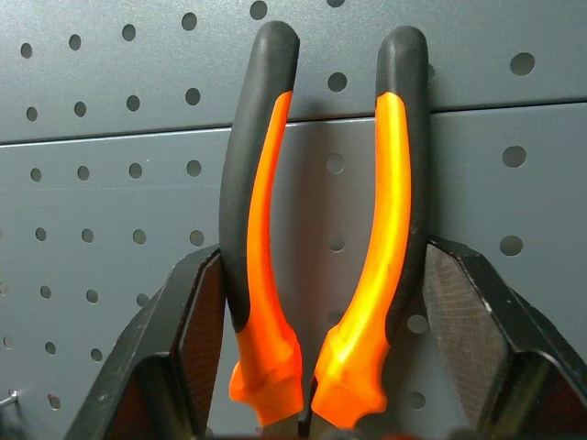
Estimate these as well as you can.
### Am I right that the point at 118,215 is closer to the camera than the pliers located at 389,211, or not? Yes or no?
No.

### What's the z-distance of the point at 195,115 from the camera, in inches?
4.8 inches.

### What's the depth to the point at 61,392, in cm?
15.2 centimetres.

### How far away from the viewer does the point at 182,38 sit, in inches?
4.8 inches.

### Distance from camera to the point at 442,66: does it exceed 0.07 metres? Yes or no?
Yes.

